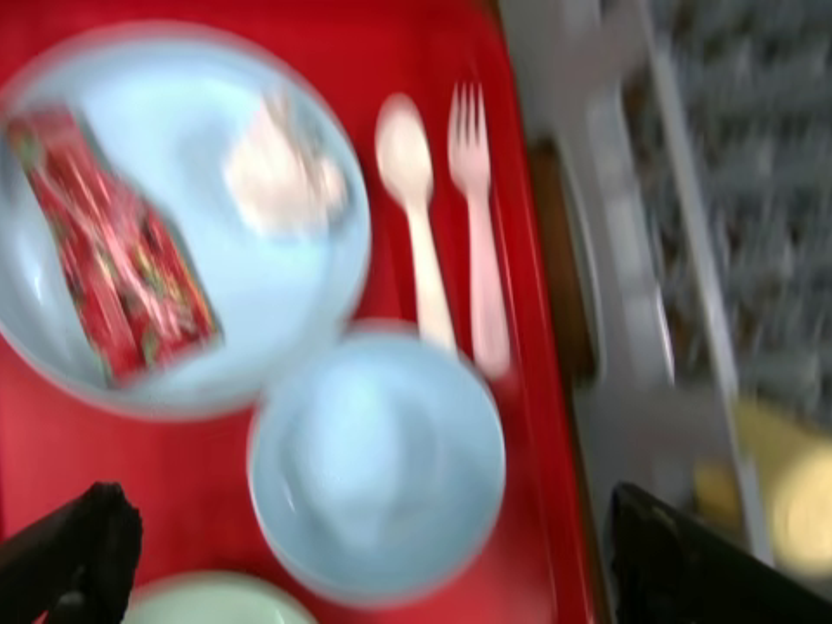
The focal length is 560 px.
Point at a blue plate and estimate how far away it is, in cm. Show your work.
Pixel: (165, 84)
Opposite edges: (1, 328), (325, 105)
Size in pixels = √((325 - 1)² + (328 - 105)²) = 393 px
Real size ≈ 18.6 cm
Distance = focal length × real size / size in pixels = 560 × 18.6 / 393 = 26.5 cm
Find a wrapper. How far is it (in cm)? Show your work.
Pixel: (141, 304)
Opposite edges: (56, 108), (166, 363)
Size in pixels = √((166 - 56)² + (363 - 108)²) = 278 px
Real size ≈ 13.1 cm
Distance = focal length × real size / size in pixels = 560 × 13.1 / 278 = 26.4 cm
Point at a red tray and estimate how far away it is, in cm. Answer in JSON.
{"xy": [33, 444], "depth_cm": 25.9}
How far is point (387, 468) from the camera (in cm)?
29.6
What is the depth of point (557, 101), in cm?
31.3
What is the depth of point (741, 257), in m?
0.34
